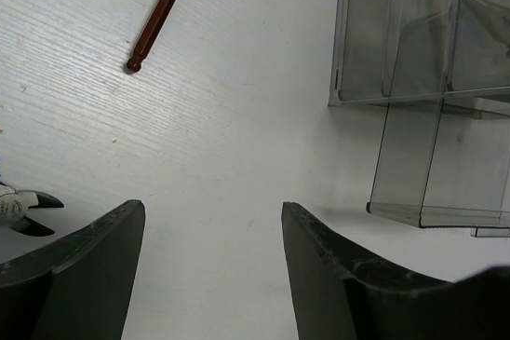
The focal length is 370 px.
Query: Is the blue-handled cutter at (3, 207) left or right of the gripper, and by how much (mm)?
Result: 124 mm left
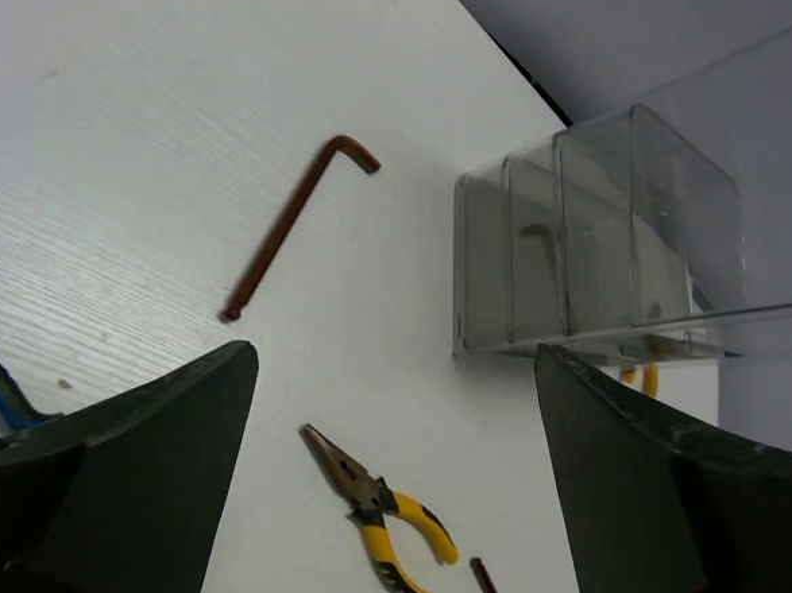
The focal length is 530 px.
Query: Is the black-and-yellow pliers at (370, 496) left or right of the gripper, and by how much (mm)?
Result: 24 mm left
